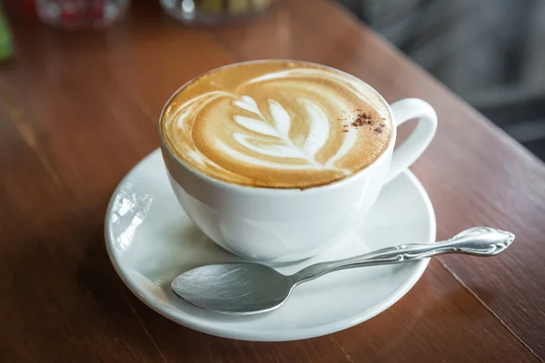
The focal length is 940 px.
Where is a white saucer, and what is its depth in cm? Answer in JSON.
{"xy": [309, 308], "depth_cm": 38.9}
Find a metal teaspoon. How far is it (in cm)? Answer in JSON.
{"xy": [280, 287], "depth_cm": 39.2}
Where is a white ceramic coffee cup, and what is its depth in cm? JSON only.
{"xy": [295, 207], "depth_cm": 37.6}
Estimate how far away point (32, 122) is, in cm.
53.4
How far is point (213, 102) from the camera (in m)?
0.425
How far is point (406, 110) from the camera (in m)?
0.423
